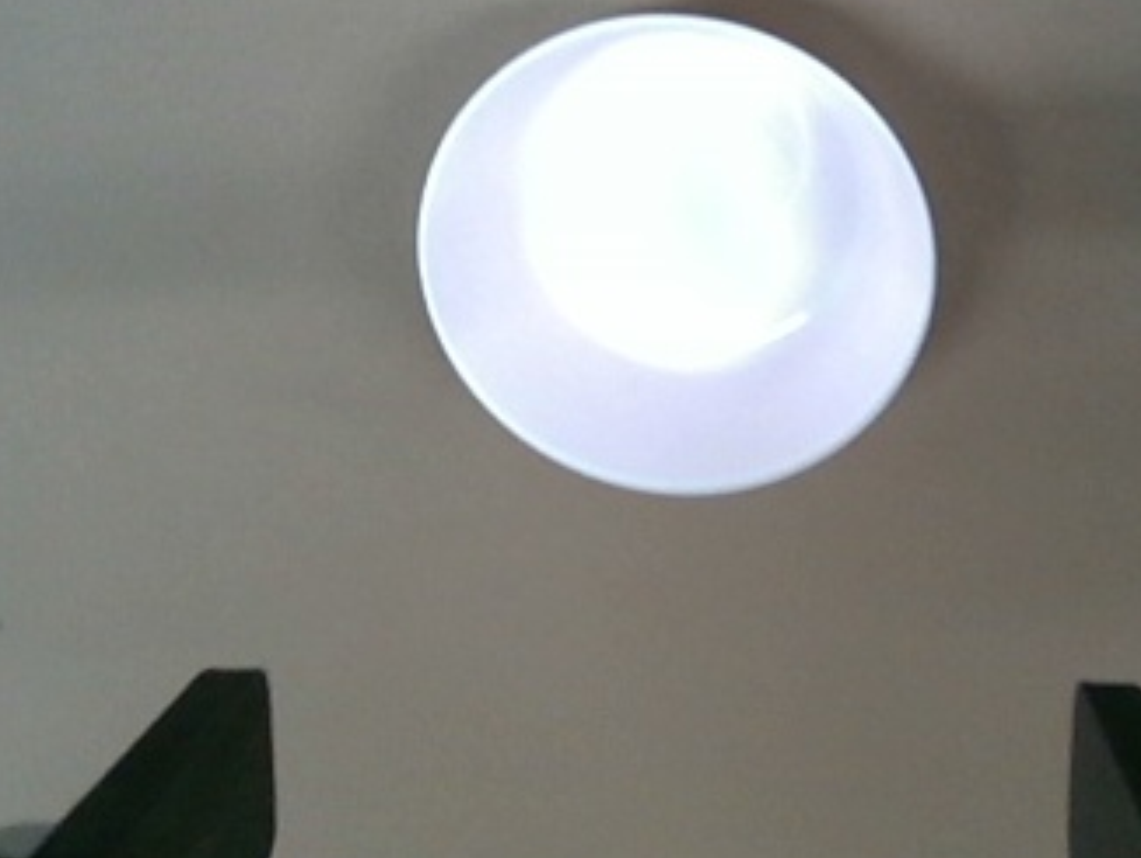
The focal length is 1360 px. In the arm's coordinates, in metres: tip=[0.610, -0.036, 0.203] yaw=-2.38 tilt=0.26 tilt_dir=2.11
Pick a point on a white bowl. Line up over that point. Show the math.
White bowl: at (673, 239)
Spot straight below the gripper: (763, 228)
Offset right in the picture ~ -0.023 m
Offset up in the picture ~ -0.003 m
Picture right, in the arm's axes = (cos(yaw), sin(yaw)) = (cos(-2.38), sin(-2.38)) = (-0.724, -0.690)
Picture up, in the arm's axes = (-sin(yaw), cos(yaw)) = (0.690, -0.724)
Move = offset right * picture right + offset up * picture up = -0.023 * (-0.724, -0.690) + (-0.003) * (0.690, -0.724) = (0.015, 0.018) m
Goal = tip + move = (0.610, -0.036) + (0.015, 0.018) = (0.625, -0.018) m
Length of the move = sqrt(0.015**2 + 0.018**2) = 0.023 m
Lined up already (within 0.02 m)? 0.023 >= 0.02, so no
